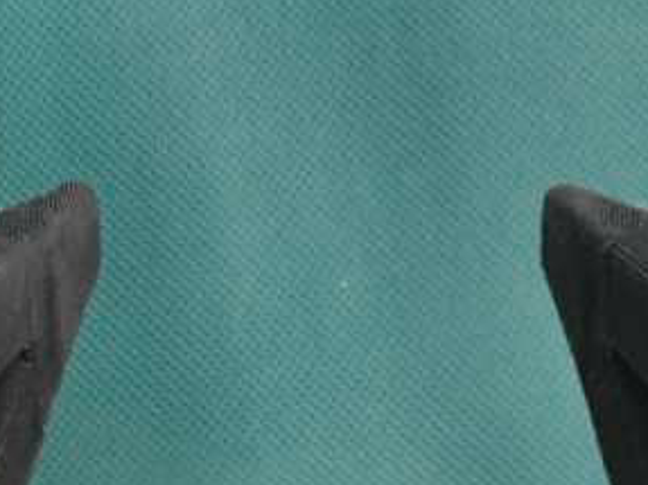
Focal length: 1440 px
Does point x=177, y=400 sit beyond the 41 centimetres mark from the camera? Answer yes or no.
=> no
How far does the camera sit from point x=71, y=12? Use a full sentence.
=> The distance between the lens and point x=71, y=12 is 23 centimetres.
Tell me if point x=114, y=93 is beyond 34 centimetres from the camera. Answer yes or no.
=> no
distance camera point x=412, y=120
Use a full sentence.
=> The distance between the lens and point x=412, y=120 is 23 centimetres.
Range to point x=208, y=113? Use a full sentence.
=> The distance from the camera to point x=208, y=113 is 23 centimetres.
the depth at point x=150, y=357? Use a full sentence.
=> The depth at point x=150, y=357 is 23 centimetres.
